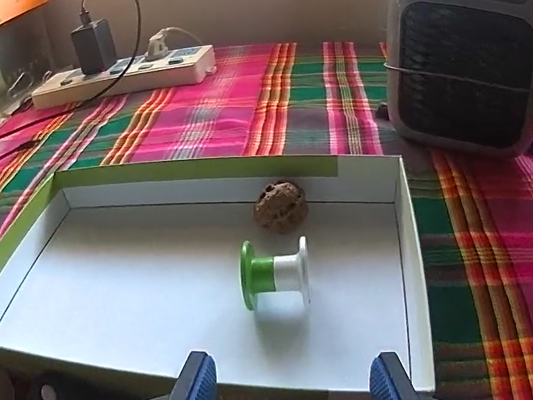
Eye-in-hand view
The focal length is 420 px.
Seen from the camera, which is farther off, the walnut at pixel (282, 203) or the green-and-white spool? The walnut.
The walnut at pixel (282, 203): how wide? 2.8 cm.
